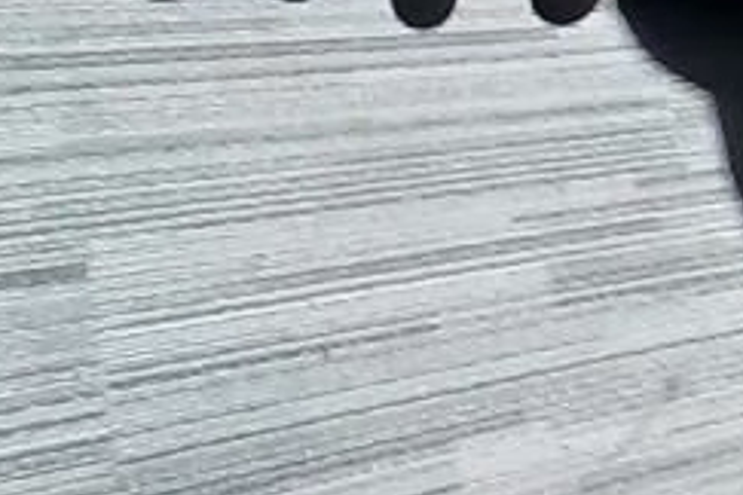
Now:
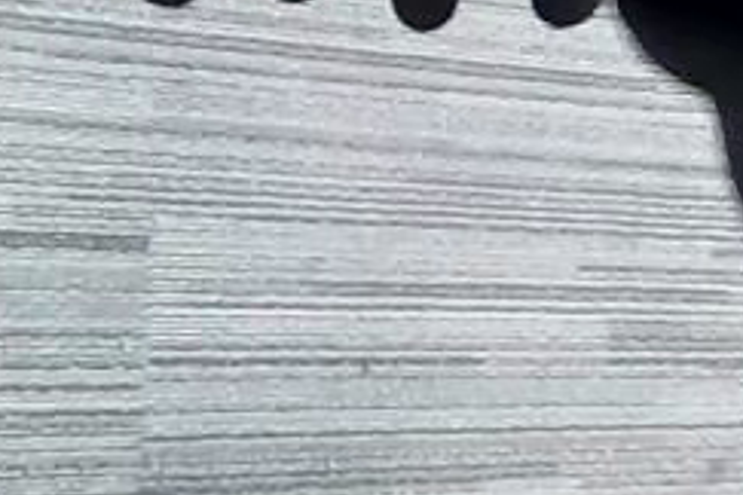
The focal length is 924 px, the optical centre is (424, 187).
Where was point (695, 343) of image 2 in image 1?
[633, 273]
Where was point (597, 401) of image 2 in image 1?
[552, 344]
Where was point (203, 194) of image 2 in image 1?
[132, 211]
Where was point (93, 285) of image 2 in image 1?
[36, 321]
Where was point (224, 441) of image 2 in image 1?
[198, 450]
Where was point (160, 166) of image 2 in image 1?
[82, 190]
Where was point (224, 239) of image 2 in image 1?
[162, 253]
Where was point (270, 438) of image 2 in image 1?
[243, 438]
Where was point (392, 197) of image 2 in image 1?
[322, 182]
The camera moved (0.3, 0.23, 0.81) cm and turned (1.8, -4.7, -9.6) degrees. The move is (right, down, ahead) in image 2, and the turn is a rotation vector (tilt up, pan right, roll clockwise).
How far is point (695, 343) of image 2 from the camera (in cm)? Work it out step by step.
Same point in image 1: (633, 273)
Lens distortion: small
Corrected for the turn = (633, 273) rotated by (-1.8, 4.7, 9.6) degrees = (695, 345)
Shift in y = 345 - 343 = 2 px, too small to triangulate
Estimated depth ~ 65.2 cm
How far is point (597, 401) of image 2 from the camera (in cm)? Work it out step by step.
Same point in image 1: (552, 344)
Lens distortion: small
Corrected for the turn = (552, 344) rotated by (-1.8, 4.7, 9.6) degrees = (600, 402)
Shift in x = 600 - 597 = 3 px, too small to triangulate
Estimated depth ~ 62.4 cm
